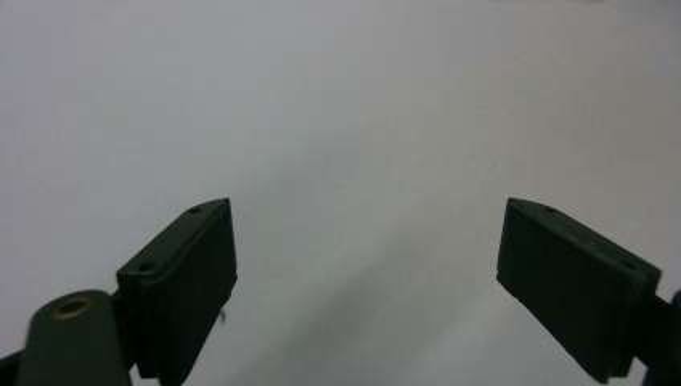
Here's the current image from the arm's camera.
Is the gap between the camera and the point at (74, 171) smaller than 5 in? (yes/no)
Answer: No.
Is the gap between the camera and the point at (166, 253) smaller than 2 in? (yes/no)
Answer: No.
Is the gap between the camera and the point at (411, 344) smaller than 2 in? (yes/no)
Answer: No.
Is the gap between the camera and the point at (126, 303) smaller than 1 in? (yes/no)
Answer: No.
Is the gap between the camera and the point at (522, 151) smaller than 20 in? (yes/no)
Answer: Yes.
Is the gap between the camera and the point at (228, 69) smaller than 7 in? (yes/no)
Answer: No.
